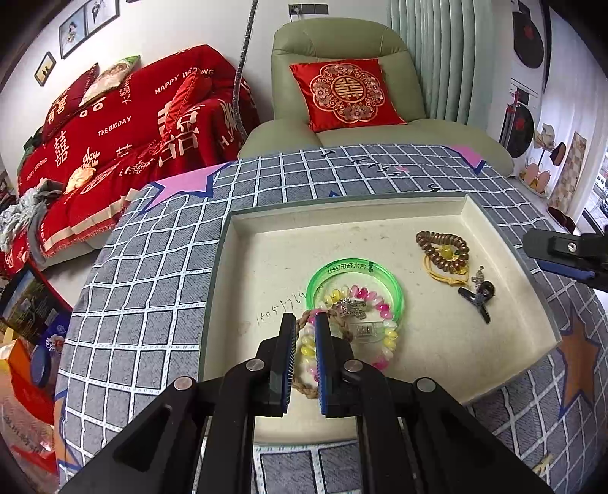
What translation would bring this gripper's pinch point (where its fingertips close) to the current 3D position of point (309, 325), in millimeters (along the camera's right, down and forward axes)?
(2, 8, 21)

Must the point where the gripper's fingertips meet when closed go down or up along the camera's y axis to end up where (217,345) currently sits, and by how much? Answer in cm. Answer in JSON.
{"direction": "down", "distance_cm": 2.8}

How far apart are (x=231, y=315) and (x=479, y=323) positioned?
0.22m

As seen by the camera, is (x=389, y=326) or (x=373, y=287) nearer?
(x=389, y=326)

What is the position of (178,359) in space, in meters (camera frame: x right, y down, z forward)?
(-0.110, 0.085, 0.166)

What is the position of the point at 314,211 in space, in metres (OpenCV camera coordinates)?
(0.009, -0.052, 0.246)

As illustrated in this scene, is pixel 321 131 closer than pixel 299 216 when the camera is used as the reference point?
No

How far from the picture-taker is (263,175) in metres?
0.35

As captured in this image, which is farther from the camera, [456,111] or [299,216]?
[456,111]

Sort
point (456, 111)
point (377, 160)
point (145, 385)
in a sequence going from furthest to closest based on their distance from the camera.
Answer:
point (456, 111), point (377, 160), point (145, 385)

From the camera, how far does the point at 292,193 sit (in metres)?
0.31

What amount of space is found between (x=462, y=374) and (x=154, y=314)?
11.22 inches

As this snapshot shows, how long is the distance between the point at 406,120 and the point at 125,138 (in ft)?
5.32

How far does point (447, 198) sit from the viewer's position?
0.791ft

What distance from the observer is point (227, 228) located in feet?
0.74

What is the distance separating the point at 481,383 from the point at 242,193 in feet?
1.18

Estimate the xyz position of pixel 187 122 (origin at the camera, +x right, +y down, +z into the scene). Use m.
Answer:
(-0.397, -0.459, 0.609)

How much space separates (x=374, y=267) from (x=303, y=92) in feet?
3.10

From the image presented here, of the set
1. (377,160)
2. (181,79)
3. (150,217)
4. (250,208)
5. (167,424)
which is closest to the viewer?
(167,424)

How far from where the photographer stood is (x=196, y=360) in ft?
0.54

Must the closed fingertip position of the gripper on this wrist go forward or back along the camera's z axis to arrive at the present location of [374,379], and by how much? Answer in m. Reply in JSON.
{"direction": "back", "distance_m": 0.063}

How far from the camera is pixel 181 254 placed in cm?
24.8

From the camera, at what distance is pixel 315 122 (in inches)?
32.35

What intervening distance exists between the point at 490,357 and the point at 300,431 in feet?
0.54

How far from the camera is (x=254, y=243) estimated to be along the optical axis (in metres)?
0.25

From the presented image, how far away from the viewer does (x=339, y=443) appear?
0.393 feet

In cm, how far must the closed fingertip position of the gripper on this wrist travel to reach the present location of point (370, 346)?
5.3
